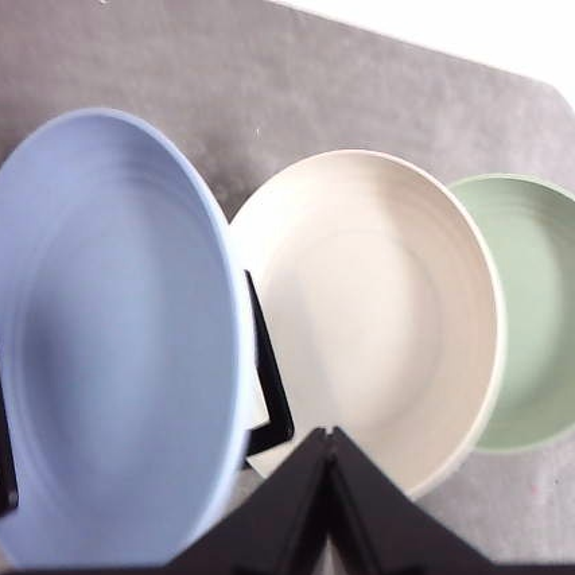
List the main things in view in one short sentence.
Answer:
Three round dishes in blue, cream and green are on a grey surface, with dark gripper parts in view.
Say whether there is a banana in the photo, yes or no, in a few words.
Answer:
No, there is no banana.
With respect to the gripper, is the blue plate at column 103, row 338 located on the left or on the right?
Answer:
Left
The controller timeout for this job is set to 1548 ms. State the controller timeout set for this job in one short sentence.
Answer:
The controller timeout is 1548 ms.
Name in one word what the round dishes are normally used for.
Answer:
Eating
